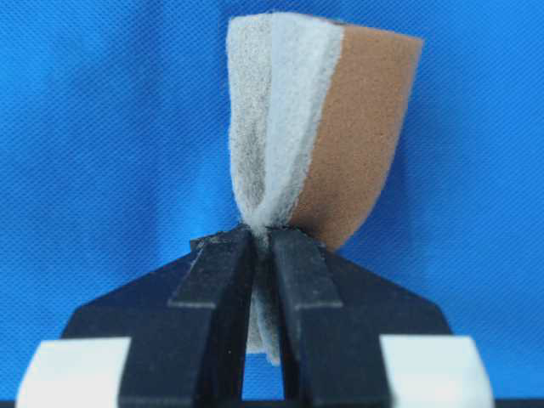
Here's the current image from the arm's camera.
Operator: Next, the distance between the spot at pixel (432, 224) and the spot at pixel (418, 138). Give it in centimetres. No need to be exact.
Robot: 3
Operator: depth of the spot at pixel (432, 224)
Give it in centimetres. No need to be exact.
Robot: 17
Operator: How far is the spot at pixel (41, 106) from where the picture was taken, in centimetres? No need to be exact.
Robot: 15
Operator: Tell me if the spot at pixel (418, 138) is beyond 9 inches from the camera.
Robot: No
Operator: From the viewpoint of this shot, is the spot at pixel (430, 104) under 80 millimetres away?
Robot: No
